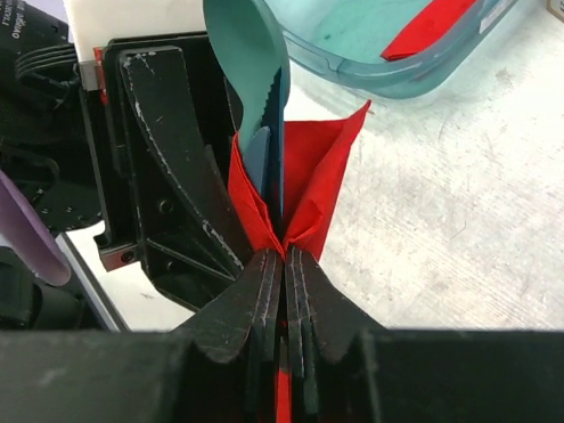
Question: Estimate the distance between the camera and point (x=270, y=107). Report lengths in mm. Roughly is fine.
Answer: 130 millimeters.

Question: Estimate how far point (x=497, y=188) lies from point (x=471, y=157) in the physical scene. Report lengths in mm. Roughly is fine.
Answer: 38 millimeters.

Question: Looking at this photo, would you say point (x=497, y=188) is nearer to the camera than point (x=168, y=102)?
Answer: No.

Question: From the camera's viewpoint, is point (x=471, y=157) closer in than point (x=220, y=190)?
Answer: No.

Question: Compared with point (x=84, y=97), is point (x=507, y=37) farther from the camera?
Answer: Yes.

